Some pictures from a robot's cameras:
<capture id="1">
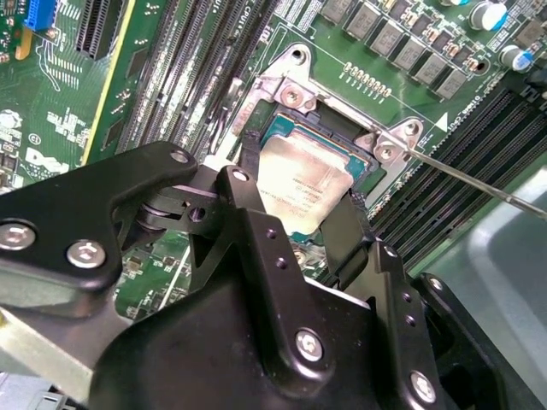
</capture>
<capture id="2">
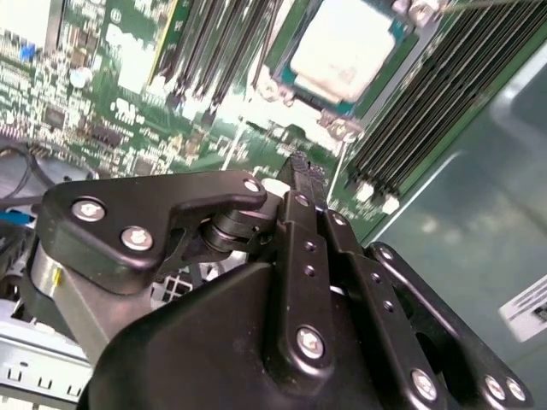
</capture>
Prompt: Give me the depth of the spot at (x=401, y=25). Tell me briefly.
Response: About 0.167 meters.

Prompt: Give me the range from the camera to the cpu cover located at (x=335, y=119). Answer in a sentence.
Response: It's about 0.197 meters away.

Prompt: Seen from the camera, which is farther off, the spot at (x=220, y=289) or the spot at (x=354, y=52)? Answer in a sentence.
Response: That's the spot at (x=354, y=52).

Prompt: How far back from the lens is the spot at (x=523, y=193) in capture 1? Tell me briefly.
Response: 0.155 meters or so.

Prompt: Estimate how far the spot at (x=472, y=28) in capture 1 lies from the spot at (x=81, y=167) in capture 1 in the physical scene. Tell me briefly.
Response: About 0.135 meters.

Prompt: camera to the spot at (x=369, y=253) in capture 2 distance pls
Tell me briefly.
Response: Roughly 0.117 meters from the viewpoint.

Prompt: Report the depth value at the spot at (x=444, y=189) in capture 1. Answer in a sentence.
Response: It's about 0.156 meters away.

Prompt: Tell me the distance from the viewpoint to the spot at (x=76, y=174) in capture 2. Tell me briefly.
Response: Maybe 0.242 meters.

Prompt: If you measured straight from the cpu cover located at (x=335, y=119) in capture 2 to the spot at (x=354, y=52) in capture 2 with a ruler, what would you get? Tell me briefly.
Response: Best guess: 0.038 meters.

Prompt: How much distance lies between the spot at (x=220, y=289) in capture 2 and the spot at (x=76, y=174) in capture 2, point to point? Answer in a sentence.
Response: The distance is about 0.216 meters.

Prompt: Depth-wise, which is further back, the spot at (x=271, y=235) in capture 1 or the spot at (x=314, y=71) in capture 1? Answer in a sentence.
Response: The spot at (x=314, y=71) in capture 1 is further.

